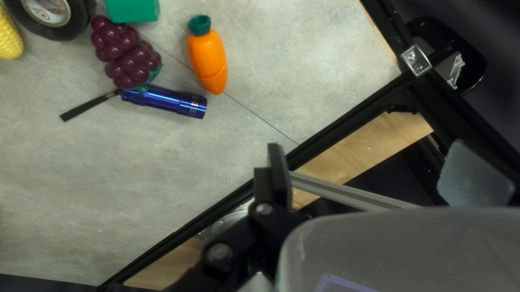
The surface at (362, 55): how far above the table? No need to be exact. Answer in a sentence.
Its height is 0cm.

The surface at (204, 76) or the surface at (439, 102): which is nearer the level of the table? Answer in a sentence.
The surface at (204, 76) is lower.

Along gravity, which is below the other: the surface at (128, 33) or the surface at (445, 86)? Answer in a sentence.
It's the surface at (128, 33).

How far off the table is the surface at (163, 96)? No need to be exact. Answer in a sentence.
Its height is 2cm.

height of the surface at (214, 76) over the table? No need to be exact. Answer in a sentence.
Its height is 3cm.

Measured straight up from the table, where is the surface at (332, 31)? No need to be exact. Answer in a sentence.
It's 0cm up.

